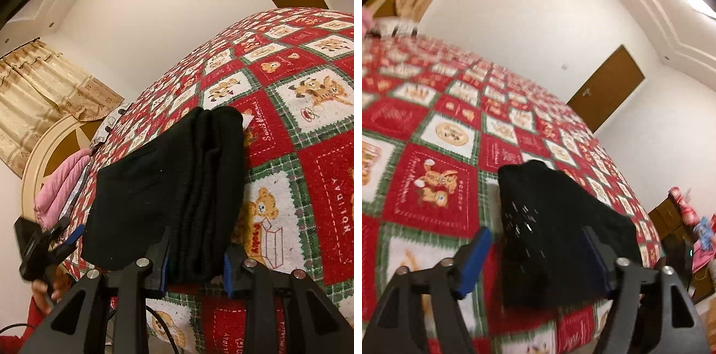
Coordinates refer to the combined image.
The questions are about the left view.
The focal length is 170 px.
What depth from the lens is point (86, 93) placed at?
151.8 centimetres

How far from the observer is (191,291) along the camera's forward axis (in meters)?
0.11

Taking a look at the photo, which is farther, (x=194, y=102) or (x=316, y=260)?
(x=194, y=102)

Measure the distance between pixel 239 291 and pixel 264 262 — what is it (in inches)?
1.52

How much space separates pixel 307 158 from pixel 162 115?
357 millimetres

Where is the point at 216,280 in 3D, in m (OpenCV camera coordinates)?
(0.027, 0.076, 0.104)

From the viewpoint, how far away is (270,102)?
131 mm

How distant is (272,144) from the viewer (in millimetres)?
114

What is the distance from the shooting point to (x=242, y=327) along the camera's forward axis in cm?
7.1

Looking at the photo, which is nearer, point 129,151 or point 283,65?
point 283,65

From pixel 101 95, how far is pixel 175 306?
2092 millimetres

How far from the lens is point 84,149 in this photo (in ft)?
3.35

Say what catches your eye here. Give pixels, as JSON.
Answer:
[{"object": "pants", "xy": [181, 184]}, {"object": "bedspread", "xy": [342, 141]}]

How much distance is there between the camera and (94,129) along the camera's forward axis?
5.010 feet

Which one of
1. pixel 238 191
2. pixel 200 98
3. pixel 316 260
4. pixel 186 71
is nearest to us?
pixel 316 260

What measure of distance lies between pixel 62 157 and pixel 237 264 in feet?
5.05

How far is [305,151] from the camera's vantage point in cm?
9.1

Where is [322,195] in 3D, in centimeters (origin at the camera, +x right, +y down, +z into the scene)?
(8.7, 1.0, 7.2)
